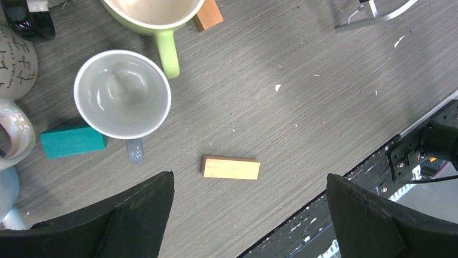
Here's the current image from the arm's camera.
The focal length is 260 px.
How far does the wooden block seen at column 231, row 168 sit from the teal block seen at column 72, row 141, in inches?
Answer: 7 in
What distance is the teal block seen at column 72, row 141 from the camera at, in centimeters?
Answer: 25 cm
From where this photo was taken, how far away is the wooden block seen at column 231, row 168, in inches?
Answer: 13 in
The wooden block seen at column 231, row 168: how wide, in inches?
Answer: 1 in
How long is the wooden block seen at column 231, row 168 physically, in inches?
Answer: 3 in
